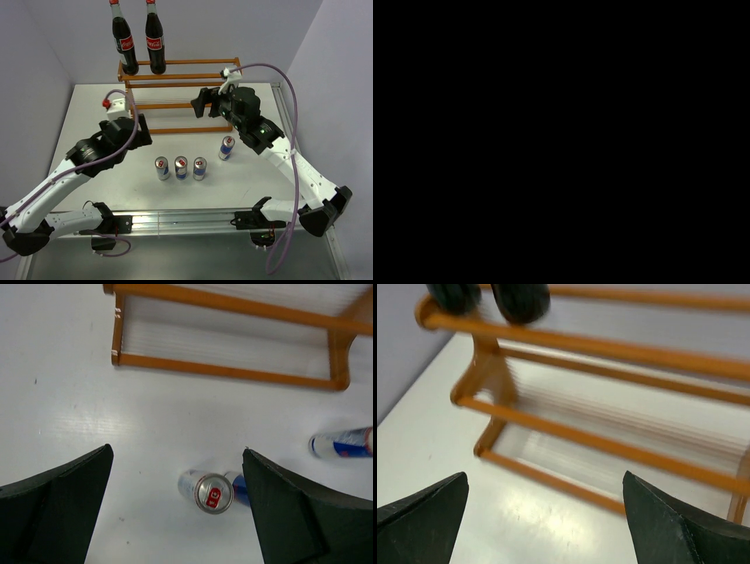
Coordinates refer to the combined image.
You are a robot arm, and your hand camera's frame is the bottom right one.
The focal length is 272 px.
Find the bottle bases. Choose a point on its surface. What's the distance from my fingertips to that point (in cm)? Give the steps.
Where the fingertips would meet: at (543, 480), depth ≈ 14.9 cm
Bottle bases: at (455, 292), depth ≈ 34.5 cm
Ahead = object depth - fingertip depth = 34.5 - 14.9 = 19.6 cm
Right of the fingertips ≈ -12.1 cm
Down from the fingertips ≈ -21.6 cm
Distance = sqrt(ahead^2 + right^2 + down^2) = sqrt(19.6^2 + (-12.1)^2 + (-21.6)^2) = 31.6 cm
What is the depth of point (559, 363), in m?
0.466
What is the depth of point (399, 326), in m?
0.714
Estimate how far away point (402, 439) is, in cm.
68.8
